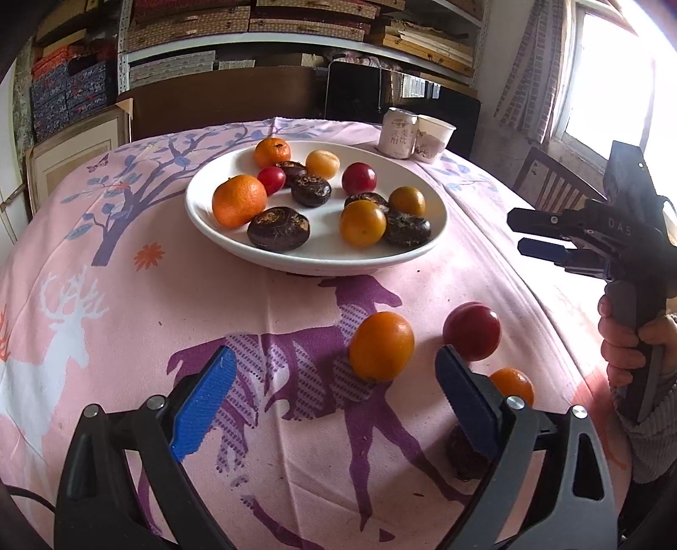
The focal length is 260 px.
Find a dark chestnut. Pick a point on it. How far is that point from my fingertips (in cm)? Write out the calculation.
Where the fingertips would meet: at (334, 346), depth: about 13.1 cm
Dark chestnut: at (278, 229), depth: about 18.1 cm
Ahead = object depth - fingertip depth = 18.1 - 13.1 = 5.0 cm
Right of the fingertips: about -4.0 cm
Down from the fingertips: about -6.9 cm
Straight-line distance = sqrt(ahead^2 + right^2 + down^2) = sqrt(5.0^2 + (-4.0)^2 + (-6.9)^2) = 9.4 cm
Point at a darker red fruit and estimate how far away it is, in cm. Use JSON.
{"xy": [471, 329], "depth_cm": 14.0}
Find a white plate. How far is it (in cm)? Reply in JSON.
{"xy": [323, 262], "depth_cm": 15.0}
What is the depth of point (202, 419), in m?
0.074
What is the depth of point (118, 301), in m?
0.147
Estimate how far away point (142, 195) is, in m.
0.249
